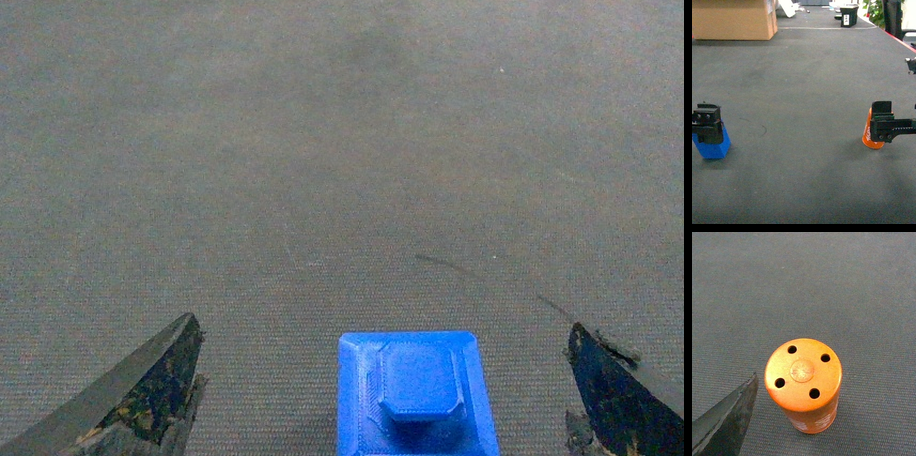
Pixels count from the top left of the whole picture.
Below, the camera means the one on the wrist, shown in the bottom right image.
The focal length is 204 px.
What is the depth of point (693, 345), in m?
0.228
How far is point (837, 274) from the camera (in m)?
0.293
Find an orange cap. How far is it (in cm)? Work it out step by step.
Position in the image: (803, 375)
Endpoints: (764, 378), (838, 390)
Size in pixels = sqrt((838 - 764)^2 + (390 - 378)^2) = 75 px
Physical size ≈ 4.1 cm
Distance from the camera = focal length * physical size / size in pixels = 204 * 4.1 / 75 = 11.2 cm
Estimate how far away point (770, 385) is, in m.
0.110
